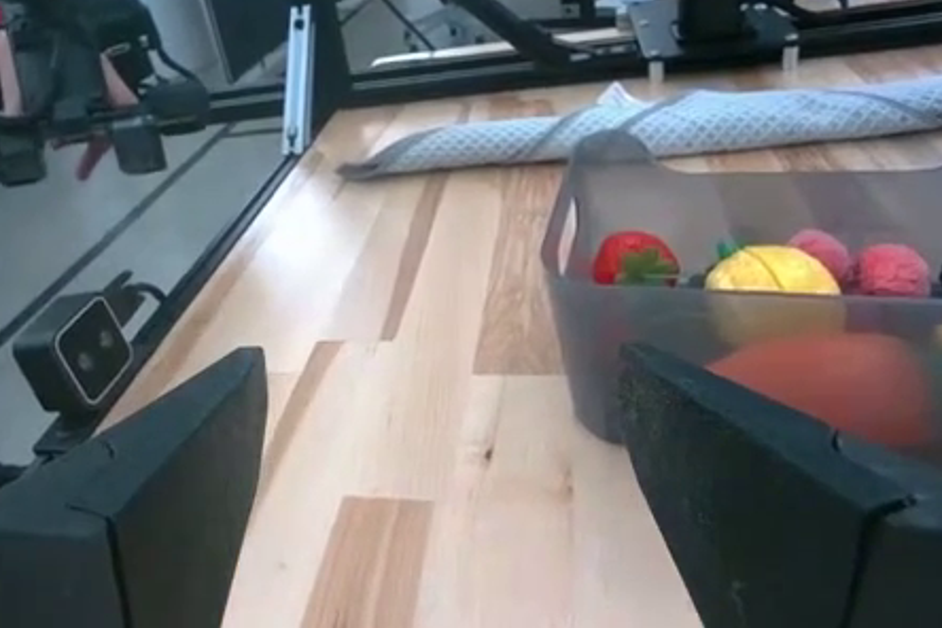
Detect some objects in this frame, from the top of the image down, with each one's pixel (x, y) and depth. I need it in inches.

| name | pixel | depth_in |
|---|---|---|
| red toy strawberry | [635, 257] | 12.4 |
| pink toy raspberry | [836, 259] | 12.0 |
| yellow toy fruit | [779, 270] | 10.3 |
| pink toy raspberry | [881, 270] | 11.6 |
| black square camera | [73, 357] | 13.1 |
| orange toy vegetable | [870, 387] | 8.4 |

